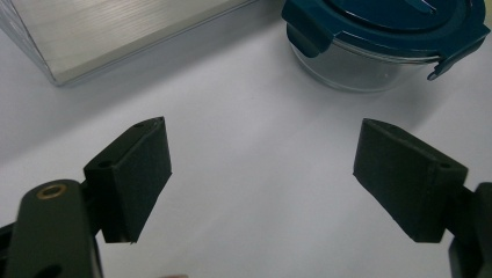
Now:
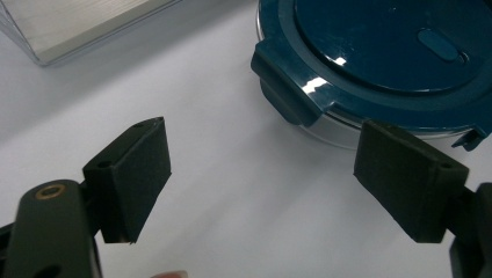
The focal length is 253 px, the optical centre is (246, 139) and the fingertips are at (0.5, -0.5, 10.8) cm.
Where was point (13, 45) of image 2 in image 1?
[33, 66]
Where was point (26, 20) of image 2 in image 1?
[46, 43]
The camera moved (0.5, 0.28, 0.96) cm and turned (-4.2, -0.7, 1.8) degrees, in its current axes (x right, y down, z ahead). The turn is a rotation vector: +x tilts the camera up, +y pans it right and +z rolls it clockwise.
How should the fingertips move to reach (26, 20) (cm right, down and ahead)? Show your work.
Match in image 1: (46, 43)
Lens distortion: small
Corrected for the turn = (46, 43) rotated by (4.2, 0.7, -1.8) degrees = (42, 29)
Parallax in x = 42 − 26 = 16 px
Pixels from centre = 42 − 246 = -204 px
Depth = (focal length × move right − pixels from centre × move ahead) ÷ parallax = (253 × 0.5 − (-204) × 0.96) ÷ 16 = (126.5 − (-195.84)) ÷ 16 = 322.34 ÷ 16 = 20.1 cm
Right of the camera ≈ -17.7 cm
Down from the camera ≈ -9.6 cm
From the fingertips = (right, down, depth) − fingertips = (-17.7, -9.6, 20.1) − (0.5, -0.5, 10.8) = (-18.2, -9.1, 9.3) cm
Would closing now pinch that exact spot? no
